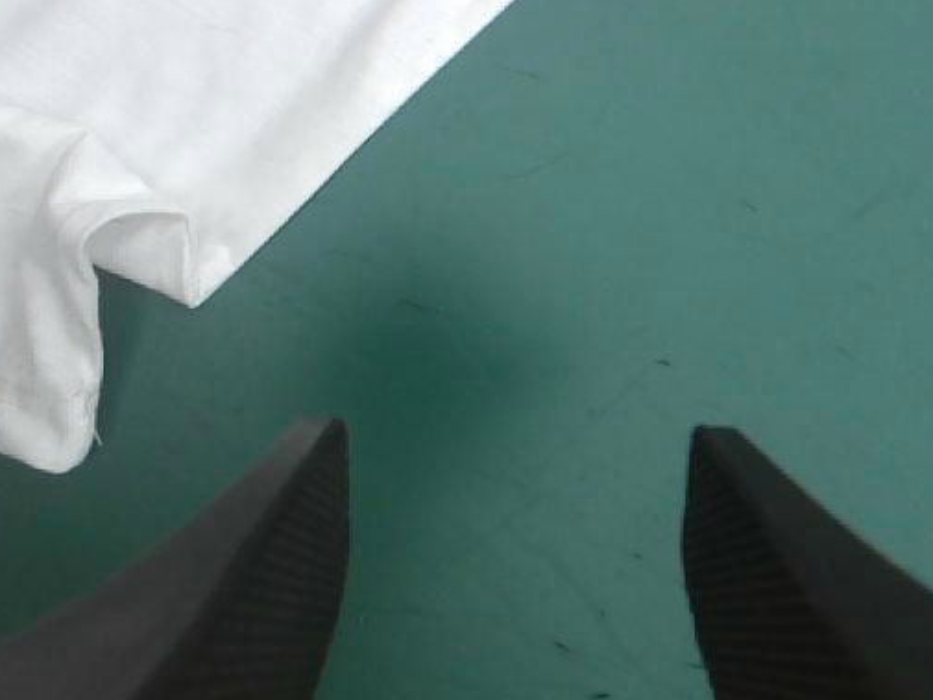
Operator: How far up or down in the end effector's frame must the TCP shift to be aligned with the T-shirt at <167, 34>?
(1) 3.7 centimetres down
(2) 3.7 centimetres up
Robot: (2)
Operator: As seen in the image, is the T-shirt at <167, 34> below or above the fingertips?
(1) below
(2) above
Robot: (2)
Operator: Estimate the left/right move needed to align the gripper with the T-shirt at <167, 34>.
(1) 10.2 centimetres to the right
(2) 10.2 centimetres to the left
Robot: (2)
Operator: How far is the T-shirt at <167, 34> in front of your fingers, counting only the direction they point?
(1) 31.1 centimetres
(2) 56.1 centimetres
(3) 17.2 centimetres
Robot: (3)
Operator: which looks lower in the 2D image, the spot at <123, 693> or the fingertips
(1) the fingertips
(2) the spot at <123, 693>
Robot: (2)
